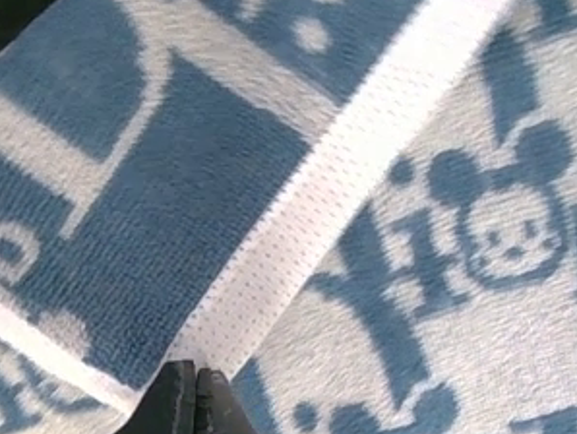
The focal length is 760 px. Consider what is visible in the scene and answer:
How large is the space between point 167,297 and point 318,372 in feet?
0.210

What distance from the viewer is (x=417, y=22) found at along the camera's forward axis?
15.6 centimetres

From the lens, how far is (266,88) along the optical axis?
6.10 inches

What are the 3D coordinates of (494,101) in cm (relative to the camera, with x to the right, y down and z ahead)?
(4.6, -2.6, 17.9)

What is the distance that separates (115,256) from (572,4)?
0.369 feet

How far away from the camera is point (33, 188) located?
5.65 inches

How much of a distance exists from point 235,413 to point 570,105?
11.3 centimetres

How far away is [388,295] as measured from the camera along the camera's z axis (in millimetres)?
189

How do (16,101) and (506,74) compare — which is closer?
(16,101)

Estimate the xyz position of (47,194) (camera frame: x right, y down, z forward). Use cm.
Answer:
(-4.7, -0.4, 14.4)

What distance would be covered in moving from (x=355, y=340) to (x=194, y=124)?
2.88 inches

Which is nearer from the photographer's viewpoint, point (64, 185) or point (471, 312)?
point (64, 185)

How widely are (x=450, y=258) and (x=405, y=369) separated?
3.1cm

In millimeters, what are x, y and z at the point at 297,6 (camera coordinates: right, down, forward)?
(1, -42, 157)

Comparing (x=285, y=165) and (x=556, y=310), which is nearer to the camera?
(x=285, y=165)

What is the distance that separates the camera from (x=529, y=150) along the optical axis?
0.182 meters

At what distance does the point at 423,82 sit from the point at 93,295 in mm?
77

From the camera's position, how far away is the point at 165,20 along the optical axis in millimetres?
157

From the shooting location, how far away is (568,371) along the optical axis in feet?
0.643

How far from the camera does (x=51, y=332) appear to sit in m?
0.141

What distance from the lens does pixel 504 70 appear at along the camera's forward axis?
177 mm
